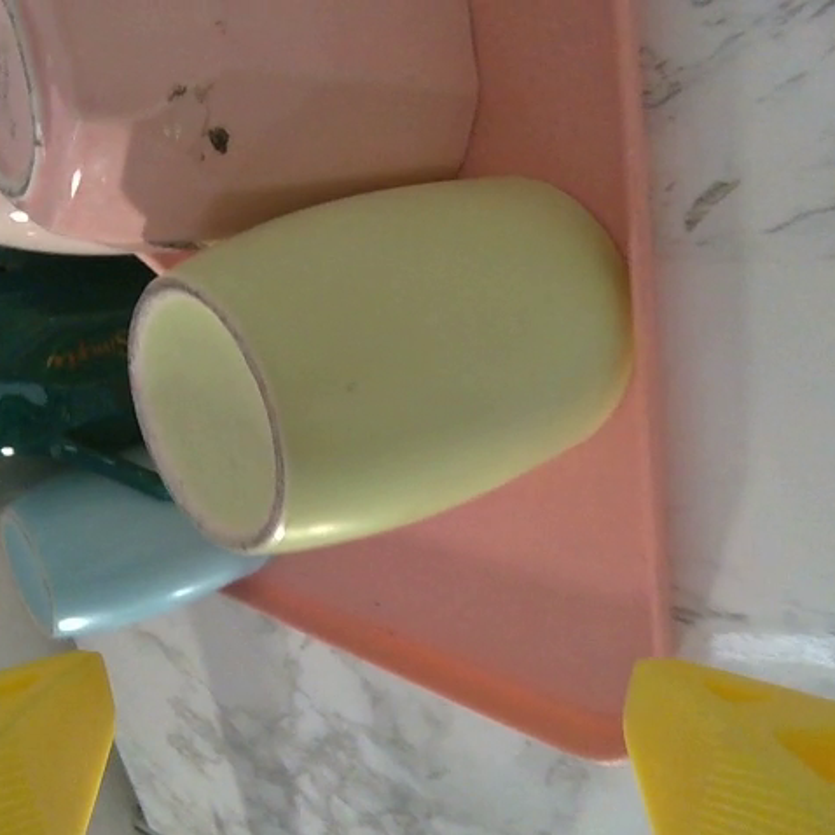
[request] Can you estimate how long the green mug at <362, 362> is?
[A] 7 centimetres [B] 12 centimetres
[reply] B
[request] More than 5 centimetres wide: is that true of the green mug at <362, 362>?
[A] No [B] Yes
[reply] B
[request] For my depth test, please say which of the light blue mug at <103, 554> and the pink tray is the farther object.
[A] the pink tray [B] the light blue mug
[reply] B
